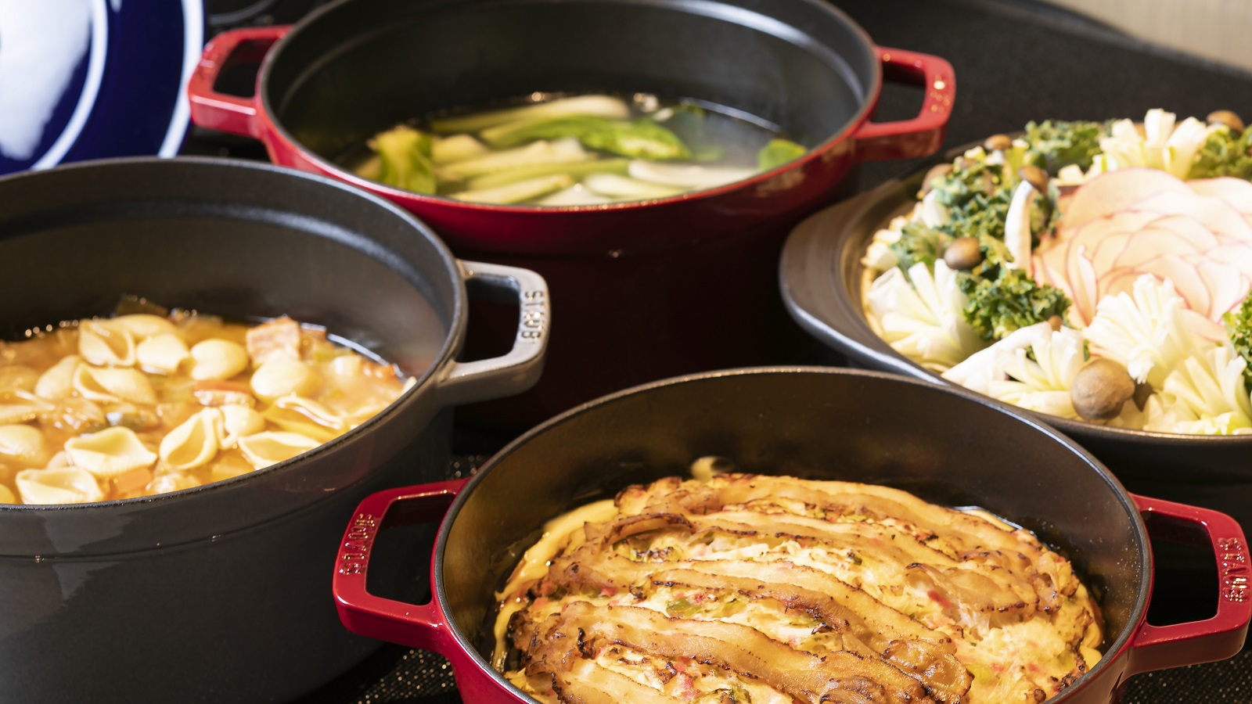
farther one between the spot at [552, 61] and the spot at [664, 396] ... The spot at [552, 61]
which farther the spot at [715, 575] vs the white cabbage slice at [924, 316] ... The white cabbage slice at [924, 316]
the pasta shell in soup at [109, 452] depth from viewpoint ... 633 mm
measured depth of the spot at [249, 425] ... 645 mm
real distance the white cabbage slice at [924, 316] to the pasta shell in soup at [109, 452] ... 311 mm
